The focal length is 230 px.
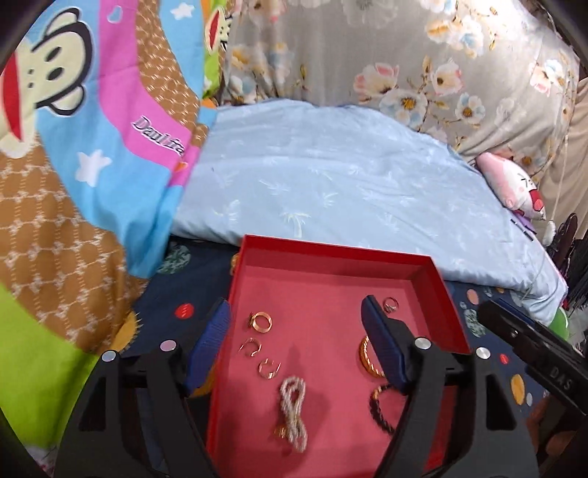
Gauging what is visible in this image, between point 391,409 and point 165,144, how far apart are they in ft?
1.52

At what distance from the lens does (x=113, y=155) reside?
0.23 meters

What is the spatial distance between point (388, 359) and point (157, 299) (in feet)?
0.77

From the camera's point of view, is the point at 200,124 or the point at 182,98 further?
the point at 200,124

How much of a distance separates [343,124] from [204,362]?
84.5 centimetres

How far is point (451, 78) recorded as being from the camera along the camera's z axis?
0.59 m

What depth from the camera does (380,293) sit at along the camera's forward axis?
266mm

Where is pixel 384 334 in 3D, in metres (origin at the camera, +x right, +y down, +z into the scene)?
(0.038, 0.040, 0.084)

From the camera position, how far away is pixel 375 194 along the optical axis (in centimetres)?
38.7

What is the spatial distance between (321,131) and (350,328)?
1.930 feet

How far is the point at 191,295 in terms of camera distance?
0.735 ft

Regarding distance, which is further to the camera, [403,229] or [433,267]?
[403,229]

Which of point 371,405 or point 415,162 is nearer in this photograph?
point 371,405

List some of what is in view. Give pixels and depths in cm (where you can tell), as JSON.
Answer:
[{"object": "dark bead bracelet", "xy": [376, 409]}, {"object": "pale blue pillow", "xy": [330, 183], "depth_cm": 38.1}, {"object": "gold ring", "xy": [262, 321]}, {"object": "looped pearl strand", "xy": [293, 406]}, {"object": "gold bangle", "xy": [364, 356]}, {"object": "cartoon-monkey blanket", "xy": [74, 146]}]

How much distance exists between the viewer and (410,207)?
14.94 inches

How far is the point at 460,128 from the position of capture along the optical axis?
29.87 inches

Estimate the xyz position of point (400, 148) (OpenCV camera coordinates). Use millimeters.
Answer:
(367, -316, 682)

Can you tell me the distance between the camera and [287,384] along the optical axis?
6.52 inches
